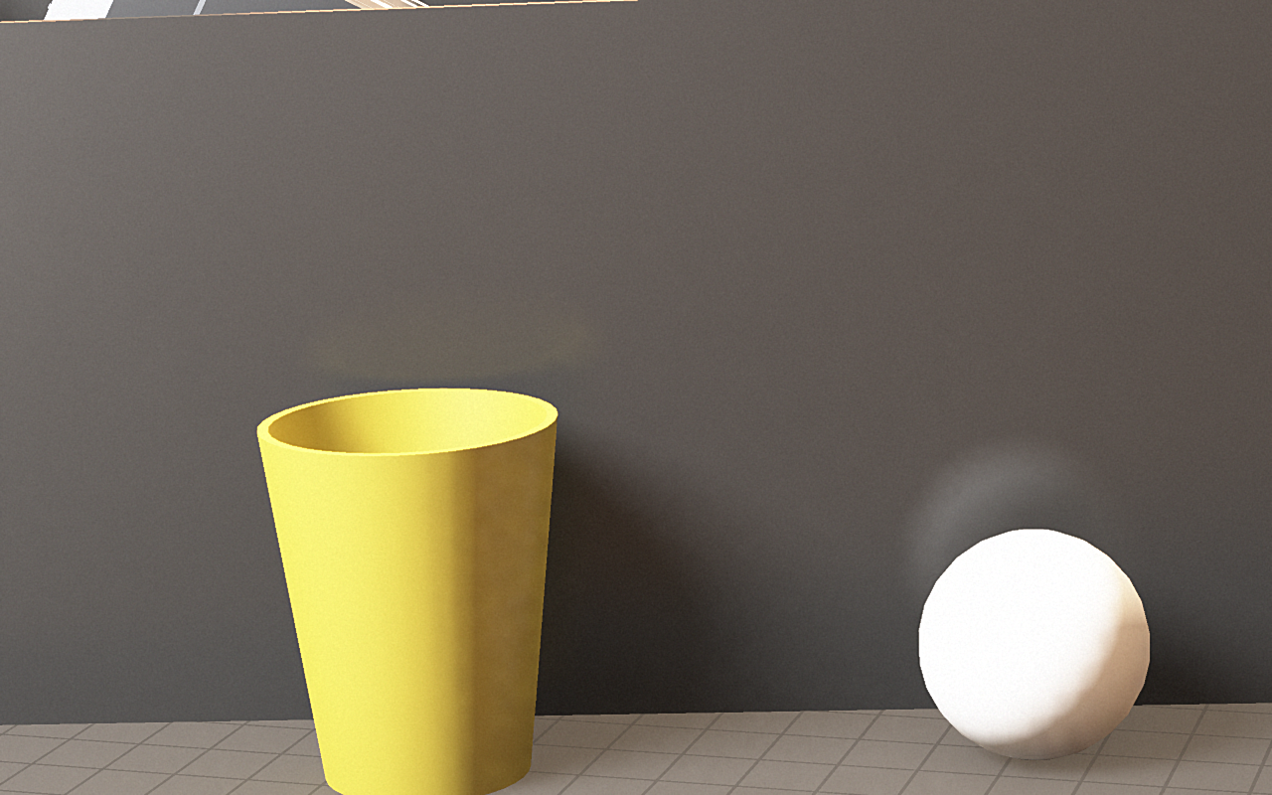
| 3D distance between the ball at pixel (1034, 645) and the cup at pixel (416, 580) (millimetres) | 174 |
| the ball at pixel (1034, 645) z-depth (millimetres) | 908 |
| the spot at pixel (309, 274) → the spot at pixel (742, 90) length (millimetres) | 143 |
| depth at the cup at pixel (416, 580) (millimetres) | 906 |
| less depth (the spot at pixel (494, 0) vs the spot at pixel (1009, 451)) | spot at pixel (1009, 451) |
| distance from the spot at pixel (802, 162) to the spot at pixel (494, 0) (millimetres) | 419 |
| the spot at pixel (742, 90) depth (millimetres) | 957 |
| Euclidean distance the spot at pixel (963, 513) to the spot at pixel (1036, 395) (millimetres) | 43 |
